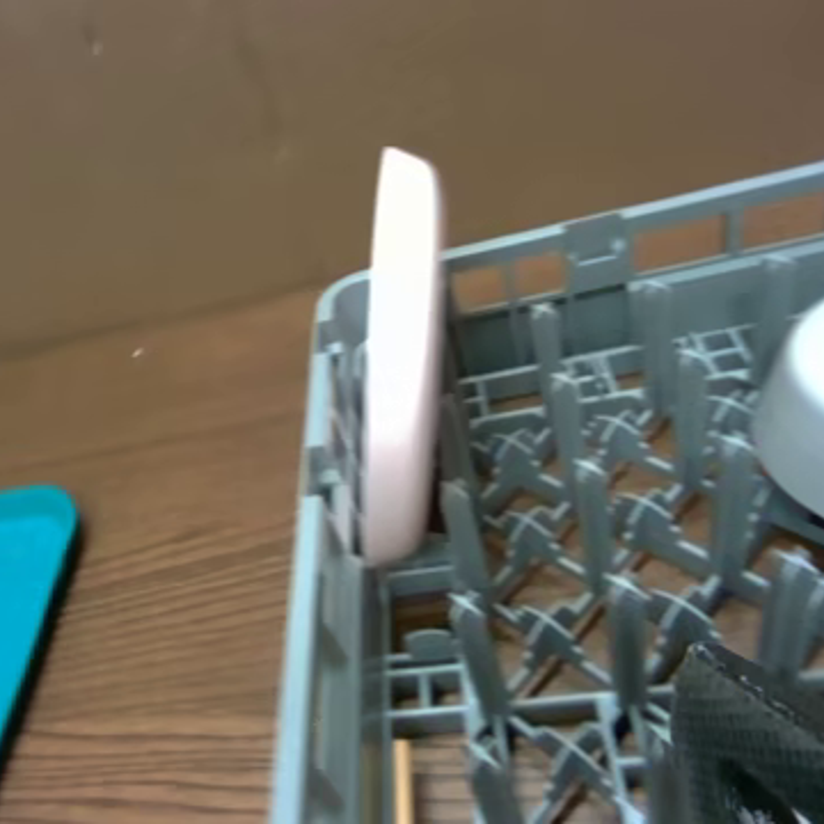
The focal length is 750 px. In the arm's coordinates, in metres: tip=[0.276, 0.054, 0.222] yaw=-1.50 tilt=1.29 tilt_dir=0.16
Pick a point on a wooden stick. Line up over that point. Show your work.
Wooden stick: at (406, 770)
Spot straight below the gripper: below the image
Gap right in the image: about -0.030 m
Gap up in the image: about 0.079 m
Image right, in the arm's axes = (cos(yaw), sin(yaw)) = (cos(-1.50), sin(-1.50)) = (0.071, -0.997)
Image up, in the arm's axes = (-sin(yaw), cos(yaw)) = (0.997, 0.071)
Move = gap right * image right + gap up * image up = -0.030 * (0.071, -0.997) + 0.079 * (0.997, 0.071) = (0.077, 0.036) m
Goal = tip + move = (0.276, 0.054) + (0.077, 0.036) = (0.353, 0.090) m
Distance to move = sqrt(0.077^2 + 0.036^2) = 0.085 m
Lined up before the move (within 0.02 m)? 0.085 >= 0.02, so no
